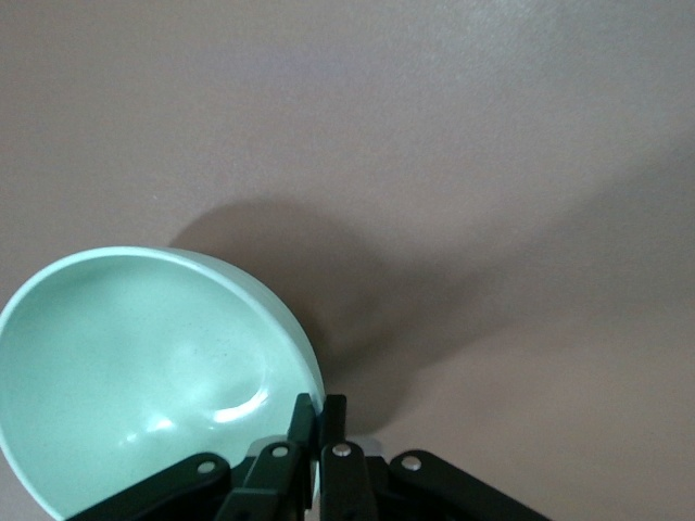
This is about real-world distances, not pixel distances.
point x=491, y=39 distance from point x=63, y=415: 225 millimeters
point x=523, y=94 depth: 164 millimeters
d_depth(point x=515, y=414, point x=491, y=39): 37 millimeters
point x=206, y=435 depth value: 195 millimeters
viewer distance to point x=645, y=210: 168 millimeters
